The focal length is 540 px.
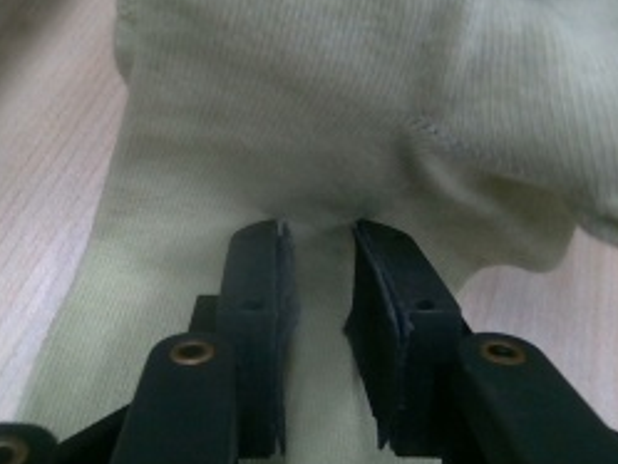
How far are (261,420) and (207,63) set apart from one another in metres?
0.05

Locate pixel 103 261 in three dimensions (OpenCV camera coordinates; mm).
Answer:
(-38, 5, 96)

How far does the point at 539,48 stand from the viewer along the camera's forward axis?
59 millimetres

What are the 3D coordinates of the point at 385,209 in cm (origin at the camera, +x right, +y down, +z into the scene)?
(1.2, -0.4, 9.0)

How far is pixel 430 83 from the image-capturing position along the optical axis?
0.210 feet

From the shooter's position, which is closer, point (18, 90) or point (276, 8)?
point (276, 8)

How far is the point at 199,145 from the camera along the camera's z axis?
3.22 inches

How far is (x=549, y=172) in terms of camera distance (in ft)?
0.21

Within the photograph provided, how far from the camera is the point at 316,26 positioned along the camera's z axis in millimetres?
62

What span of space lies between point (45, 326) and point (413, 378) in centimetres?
6.9

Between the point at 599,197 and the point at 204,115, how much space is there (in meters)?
0.05

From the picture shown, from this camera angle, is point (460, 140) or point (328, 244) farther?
point (328, 244)

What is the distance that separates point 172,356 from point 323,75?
39 millimetres

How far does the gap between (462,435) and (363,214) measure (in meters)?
0.04

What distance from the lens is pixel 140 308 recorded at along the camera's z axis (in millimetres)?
93

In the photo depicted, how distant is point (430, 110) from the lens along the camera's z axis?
0.07 metres

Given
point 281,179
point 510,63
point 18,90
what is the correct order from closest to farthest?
1. point 510,63
2. point 281,179
3. point 18,90

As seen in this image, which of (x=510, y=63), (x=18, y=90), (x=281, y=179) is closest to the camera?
(x=510, y=63)

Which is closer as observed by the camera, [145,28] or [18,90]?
[145,28]

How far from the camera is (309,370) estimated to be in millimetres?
99

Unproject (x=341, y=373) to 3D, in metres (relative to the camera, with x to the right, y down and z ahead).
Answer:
(0.006, 0.026, 0.101)

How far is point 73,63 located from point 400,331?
10.5 centimetres

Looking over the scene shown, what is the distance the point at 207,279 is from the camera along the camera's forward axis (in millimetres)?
97
